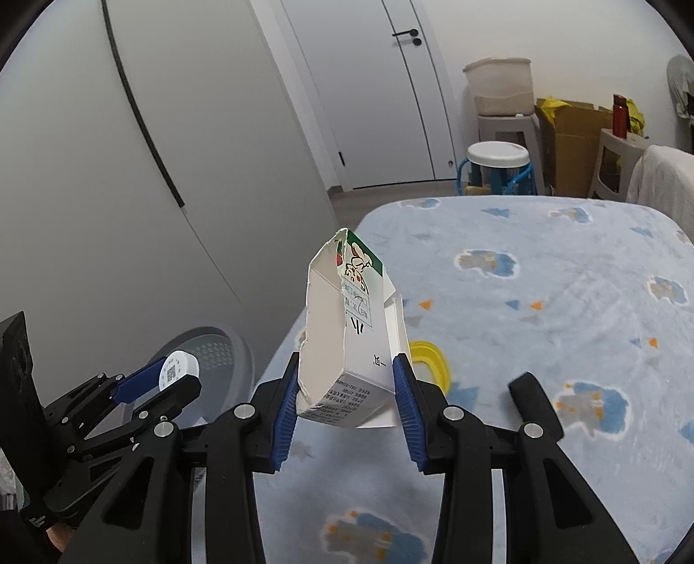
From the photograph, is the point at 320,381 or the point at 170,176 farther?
the point at 170,176

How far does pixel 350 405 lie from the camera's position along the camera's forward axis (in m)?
0.103

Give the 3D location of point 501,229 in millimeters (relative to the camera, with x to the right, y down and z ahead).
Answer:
(241, -84, 379)

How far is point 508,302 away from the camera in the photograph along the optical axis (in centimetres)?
27.4

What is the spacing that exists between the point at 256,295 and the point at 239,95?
1.863 feet

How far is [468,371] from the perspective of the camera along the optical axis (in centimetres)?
23.2

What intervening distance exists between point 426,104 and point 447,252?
57.34 inches

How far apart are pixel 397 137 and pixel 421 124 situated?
0.189 meters

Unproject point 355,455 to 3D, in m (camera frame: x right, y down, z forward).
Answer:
(0.007, 0.149, 0.204)

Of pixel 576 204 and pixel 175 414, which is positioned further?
pixel 576 204

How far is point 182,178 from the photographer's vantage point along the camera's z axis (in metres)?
0.497

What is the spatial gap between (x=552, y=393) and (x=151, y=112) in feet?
2.573

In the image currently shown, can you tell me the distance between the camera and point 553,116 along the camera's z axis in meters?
0.831

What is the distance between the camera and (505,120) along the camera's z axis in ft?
3.186

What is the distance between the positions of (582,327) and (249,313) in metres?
0.708

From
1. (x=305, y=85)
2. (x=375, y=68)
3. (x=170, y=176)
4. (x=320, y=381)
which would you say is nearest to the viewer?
(x=320, y=381)

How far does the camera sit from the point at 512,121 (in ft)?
3.132

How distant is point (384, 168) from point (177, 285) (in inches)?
64.10

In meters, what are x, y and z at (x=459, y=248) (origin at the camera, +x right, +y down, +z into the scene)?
(0.164, -0.050, 0.378)

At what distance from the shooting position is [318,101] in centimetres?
158.5

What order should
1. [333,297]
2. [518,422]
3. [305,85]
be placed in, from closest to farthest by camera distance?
[333,297] → [518,422] → [305,85]

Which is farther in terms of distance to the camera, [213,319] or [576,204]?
[213,319]

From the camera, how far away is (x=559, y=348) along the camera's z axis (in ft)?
0.681
